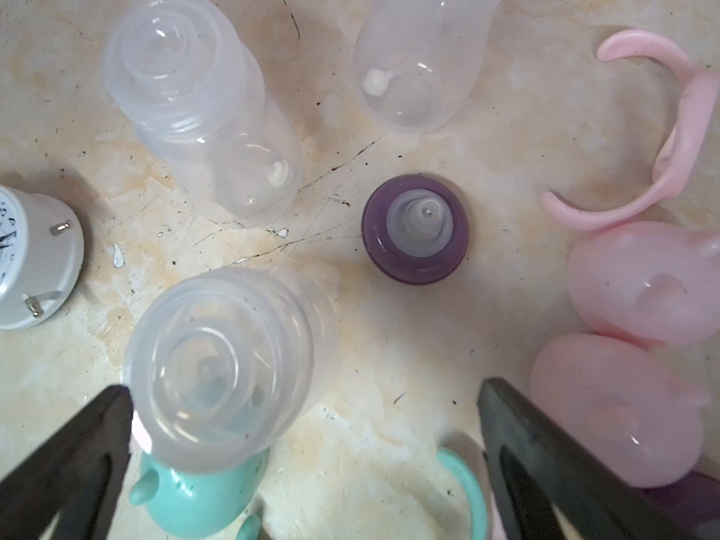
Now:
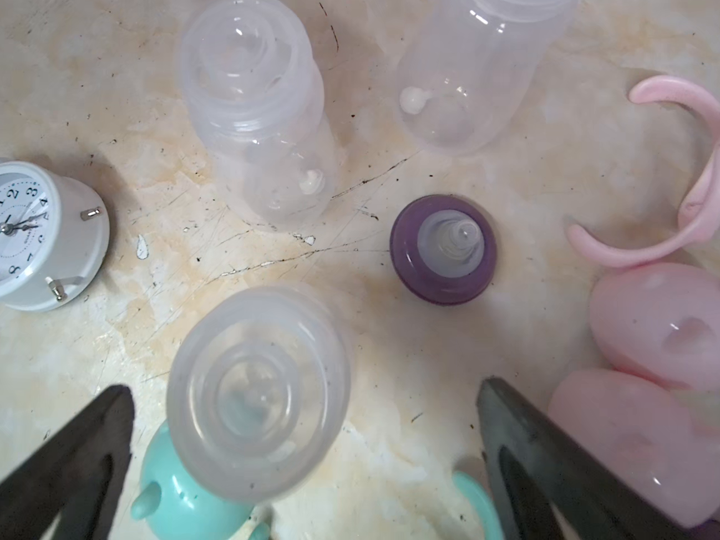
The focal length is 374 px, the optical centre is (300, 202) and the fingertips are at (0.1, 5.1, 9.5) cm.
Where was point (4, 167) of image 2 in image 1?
out of view
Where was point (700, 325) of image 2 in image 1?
[670, 281]
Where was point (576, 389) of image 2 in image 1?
[556, 357]
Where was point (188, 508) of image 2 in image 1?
[186, 496]
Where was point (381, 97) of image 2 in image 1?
[346, 82]
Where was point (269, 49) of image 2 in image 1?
[192, 47]
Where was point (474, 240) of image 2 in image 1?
[438, 217]
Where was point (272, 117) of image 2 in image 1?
[205, 115]
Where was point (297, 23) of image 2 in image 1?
[220, 17]
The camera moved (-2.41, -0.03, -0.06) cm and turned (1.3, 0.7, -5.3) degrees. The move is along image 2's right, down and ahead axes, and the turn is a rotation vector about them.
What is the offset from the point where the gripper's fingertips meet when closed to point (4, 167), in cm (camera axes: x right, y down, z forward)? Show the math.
Match in image 1: out of view, so can't triangulate
Depth ≈ 22.9 cm
Right of the camera ≈ -18.3 cm
Down from the camera ≈ -2.0 cm
From the fingertips = (right, down, depth) - fingertips = (-18.3, -2.0, 22.9) - (0.1, 5.1, 9.5) = (-18.4, -7.1, 13.4) cm
Between the fingers? no
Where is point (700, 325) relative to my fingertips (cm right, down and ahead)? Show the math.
Match in image 1: (670, 281)
Lens distortion: small
Without the rotation = (670, 281) rotated by (-1.3, -0.7, 5.3) degrees = (654, 322)
Disparity in x = 654 - 700 = -46 px
Pixels from centre = 654 - 300 = 354 px
Depth = (focal length × move right - pixels from centre × move ahead) / disparity = (374 × (-2.41) - 354 × (-0.06)) / (-46) = (-901.34 - (-21.24)) / (-46) = -880.1 / (-46) = 19.1 cm
Right of the camera ≈ 20.5 cm
Down from the camera ≈ 5.9 cm
From the fingertips = (right, down, depth) - fingertips = (20.5, 5.9, 19.1) - (0.1, 5.1, 9.5) = (20.4, 0.8, 9.6) cm
Between the fingers? no
